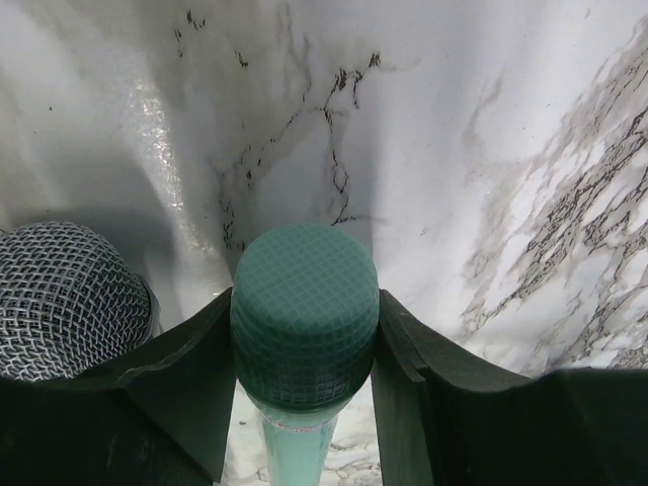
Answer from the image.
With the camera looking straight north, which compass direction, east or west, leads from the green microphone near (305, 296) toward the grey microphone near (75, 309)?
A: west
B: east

A

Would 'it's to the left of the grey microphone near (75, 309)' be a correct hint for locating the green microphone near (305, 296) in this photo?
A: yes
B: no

B

